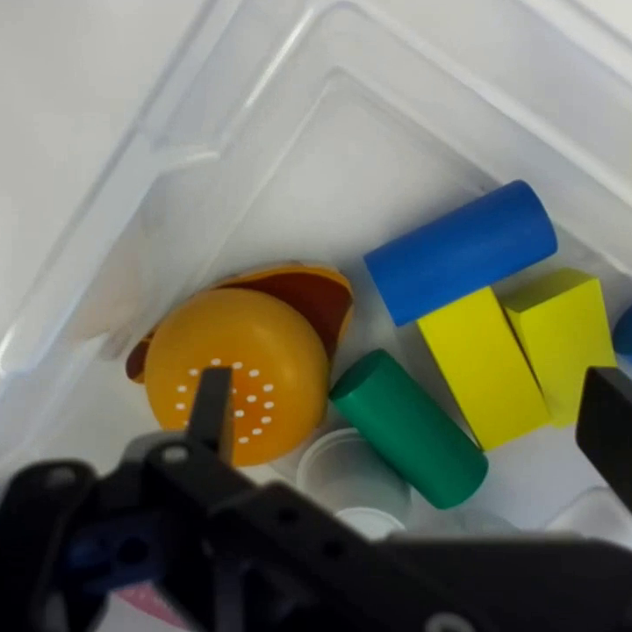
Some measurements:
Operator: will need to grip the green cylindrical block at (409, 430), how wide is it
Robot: roughly 2.8 centimetres
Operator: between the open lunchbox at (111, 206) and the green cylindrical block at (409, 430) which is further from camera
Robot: the green cylindrical block
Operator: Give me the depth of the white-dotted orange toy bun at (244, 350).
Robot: roughly 22.7 centimetres
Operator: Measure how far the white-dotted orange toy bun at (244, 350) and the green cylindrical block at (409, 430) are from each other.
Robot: roughly 6.7 centimetres
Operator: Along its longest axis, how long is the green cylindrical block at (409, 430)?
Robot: roughly 6.5 centimetres
